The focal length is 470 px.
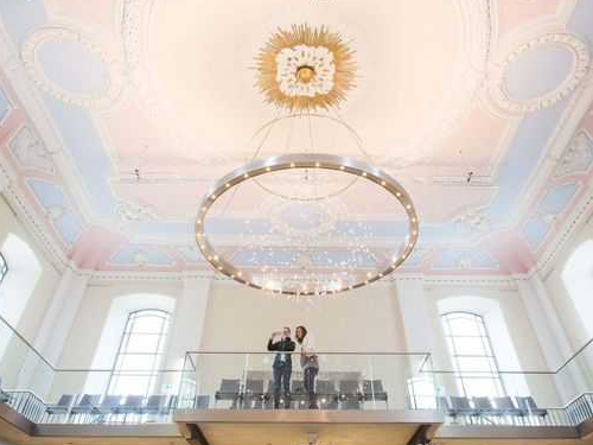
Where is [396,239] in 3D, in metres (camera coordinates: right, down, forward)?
(2.79, 0.46, 13.10)

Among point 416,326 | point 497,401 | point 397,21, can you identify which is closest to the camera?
point 397,21

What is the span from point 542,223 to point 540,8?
571cm

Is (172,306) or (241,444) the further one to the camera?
(172,306)

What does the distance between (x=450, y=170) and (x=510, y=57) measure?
307 centimetres

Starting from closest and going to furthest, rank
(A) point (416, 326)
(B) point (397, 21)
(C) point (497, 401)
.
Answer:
(B) point (397, 21)
(C) point (497, 401)
(A) point (416, 326)

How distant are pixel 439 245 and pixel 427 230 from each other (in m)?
0.64

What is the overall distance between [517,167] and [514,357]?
504cm

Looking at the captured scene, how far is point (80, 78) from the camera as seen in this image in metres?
9.16

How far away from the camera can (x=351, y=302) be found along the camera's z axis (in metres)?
13.3

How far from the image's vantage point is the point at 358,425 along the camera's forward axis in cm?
862

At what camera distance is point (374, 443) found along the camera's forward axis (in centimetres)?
951

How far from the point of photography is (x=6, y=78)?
8883mm

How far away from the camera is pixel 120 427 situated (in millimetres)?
9365

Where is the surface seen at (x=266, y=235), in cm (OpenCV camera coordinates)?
(-82, 35, 1295)

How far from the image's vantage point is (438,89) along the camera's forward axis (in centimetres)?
936

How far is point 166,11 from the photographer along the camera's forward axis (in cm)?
822

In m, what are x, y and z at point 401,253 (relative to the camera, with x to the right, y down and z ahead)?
(1.79, 0.52, 8.00)

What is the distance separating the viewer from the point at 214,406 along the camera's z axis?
9128mm

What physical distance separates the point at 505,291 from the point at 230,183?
9832mm

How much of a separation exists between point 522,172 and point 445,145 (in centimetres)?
205

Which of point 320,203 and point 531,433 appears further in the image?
point 320,203
